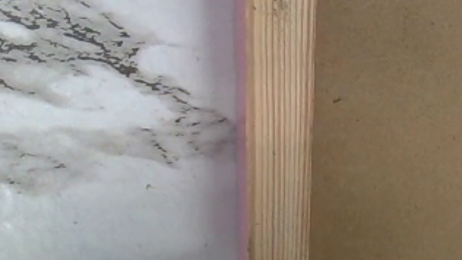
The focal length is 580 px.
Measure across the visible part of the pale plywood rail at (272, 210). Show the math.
Real size ≈ 1.5 cm
Endpoints: (247, 210), (309, 210)
Size in the image = 309 - 247 = 62 px
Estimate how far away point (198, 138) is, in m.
0.145
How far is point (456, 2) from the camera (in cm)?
13.9
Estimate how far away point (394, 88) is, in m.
0.142
